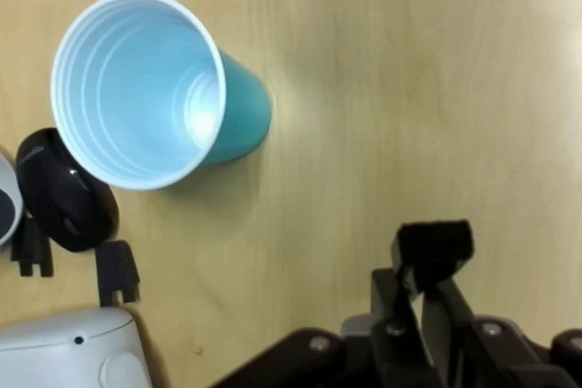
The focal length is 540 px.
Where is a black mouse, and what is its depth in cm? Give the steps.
Location: (67, 198)
Opposite edges: (19, 147), (105, 240)
Apparent size = √((105 − 19)² + (240 − 147)²) = 127 px
Actual size ≈ 8.9 cm
Depth = focal length × actual size ÷ apparent size = 540 × 8.9 ÷ 127 = 37.8 cm
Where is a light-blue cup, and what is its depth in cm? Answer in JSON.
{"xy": [162, 107], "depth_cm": 34.7}
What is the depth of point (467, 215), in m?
0.36
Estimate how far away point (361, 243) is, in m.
0.38
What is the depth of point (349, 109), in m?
0.36
